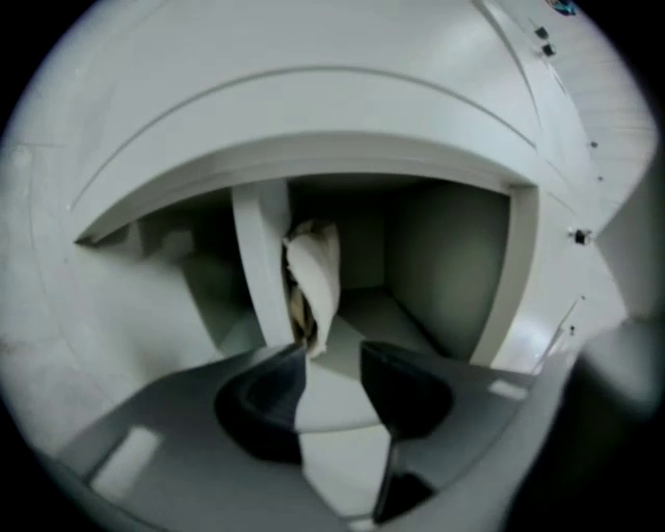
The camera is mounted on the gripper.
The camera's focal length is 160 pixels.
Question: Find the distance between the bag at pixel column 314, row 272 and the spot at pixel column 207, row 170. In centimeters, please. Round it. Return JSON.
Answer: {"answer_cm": 11}

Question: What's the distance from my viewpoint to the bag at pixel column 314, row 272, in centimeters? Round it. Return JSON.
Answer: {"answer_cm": 14}

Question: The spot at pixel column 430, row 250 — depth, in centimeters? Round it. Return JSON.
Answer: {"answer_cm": 25}

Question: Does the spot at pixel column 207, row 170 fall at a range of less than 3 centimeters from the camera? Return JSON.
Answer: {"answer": false}

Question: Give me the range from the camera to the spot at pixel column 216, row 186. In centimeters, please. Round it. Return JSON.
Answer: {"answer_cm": 7}

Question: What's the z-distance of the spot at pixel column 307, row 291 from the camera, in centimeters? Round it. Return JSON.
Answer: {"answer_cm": 13}

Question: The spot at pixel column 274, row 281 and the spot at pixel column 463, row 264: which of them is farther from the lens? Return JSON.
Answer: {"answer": "spot at pixel column 463, row 264"}

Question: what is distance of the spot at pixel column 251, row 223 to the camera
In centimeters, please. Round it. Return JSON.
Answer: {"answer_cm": 10}

